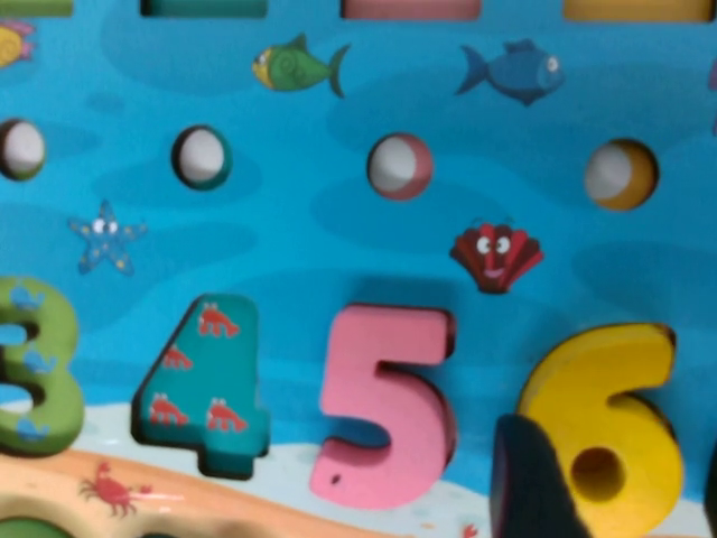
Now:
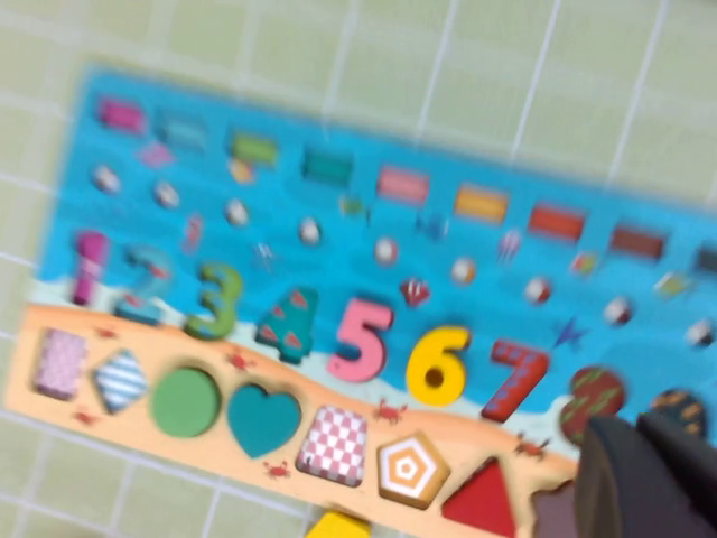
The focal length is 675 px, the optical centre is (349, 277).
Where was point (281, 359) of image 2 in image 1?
[206, 471]
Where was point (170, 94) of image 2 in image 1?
out of view
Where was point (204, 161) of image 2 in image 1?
out of view
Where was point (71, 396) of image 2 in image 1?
out of view
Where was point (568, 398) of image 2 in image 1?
out of view
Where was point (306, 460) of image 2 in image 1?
out of view
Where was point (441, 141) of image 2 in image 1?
out of view
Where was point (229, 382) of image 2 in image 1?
[109, 534]
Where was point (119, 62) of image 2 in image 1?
out of view
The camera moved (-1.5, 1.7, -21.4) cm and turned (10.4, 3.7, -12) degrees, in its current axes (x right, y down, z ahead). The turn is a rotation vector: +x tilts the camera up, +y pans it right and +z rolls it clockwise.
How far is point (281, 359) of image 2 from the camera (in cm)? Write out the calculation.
In image 1: (206, 471)
Lens distortion: small
Without the rotation = (206, 471) rotated by (-10.4, -3.7, 12) degrees = (94, 574)
Parallax in y = 574 - 359 = 215 px
Pixels from centre = 574 - 277 = 297 px
Depth = (focal length · move down - pixels from centre · move ahead) / parallax = (675 · 1.7 - 297 · (-21.4)) / 215 = (1147.5 - (-6355.8)) / 215 = 7503.3 / 215 = 34.9 cm
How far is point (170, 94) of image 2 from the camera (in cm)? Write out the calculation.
In image 1: out of view, so can't triangulate
Depth ≈ 36.8 cm
